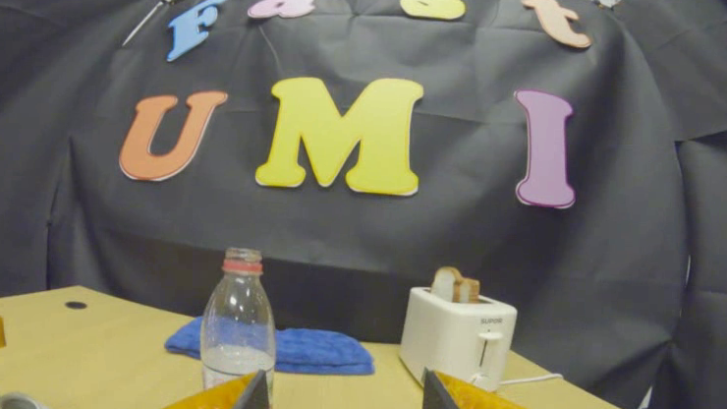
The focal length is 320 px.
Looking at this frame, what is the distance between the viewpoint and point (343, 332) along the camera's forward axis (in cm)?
62.3

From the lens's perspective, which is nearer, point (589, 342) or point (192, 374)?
point (192, 374)

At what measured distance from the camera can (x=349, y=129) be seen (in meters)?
0.678

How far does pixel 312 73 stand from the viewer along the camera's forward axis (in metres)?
0.730

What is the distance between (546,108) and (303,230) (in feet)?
2.045

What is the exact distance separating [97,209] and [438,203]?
0.949 metres

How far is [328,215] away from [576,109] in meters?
0.655

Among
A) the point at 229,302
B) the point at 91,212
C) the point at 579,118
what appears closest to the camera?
the point at 229,302

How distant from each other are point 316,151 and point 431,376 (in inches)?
23.89

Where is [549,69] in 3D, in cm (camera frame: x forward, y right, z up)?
(64.4, 48.5, 41.8)

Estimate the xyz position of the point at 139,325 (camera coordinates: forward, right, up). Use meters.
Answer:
(0.472, -0.461, -0.267)

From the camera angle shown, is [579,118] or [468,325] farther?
[579,118]

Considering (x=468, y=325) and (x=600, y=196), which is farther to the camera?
(x=600, y=196)

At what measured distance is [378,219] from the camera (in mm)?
631

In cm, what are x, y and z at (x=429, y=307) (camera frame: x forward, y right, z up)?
(45.0, 10.3, -17.6)

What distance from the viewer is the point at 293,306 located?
2.045ft

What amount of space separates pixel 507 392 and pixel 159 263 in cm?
81.2

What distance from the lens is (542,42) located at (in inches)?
26.32

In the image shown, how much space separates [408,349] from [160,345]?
1.460 feet

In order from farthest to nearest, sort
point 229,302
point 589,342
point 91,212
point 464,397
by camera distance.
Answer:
point 91,212 → point 589,342 → point 229,302 → point 464,397

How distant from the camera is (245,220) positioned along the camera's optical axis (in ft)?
2.154

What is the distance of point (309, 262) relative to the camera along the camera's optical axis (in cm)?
62.5

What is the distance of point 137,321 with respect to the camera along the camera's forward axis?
49.0 cm
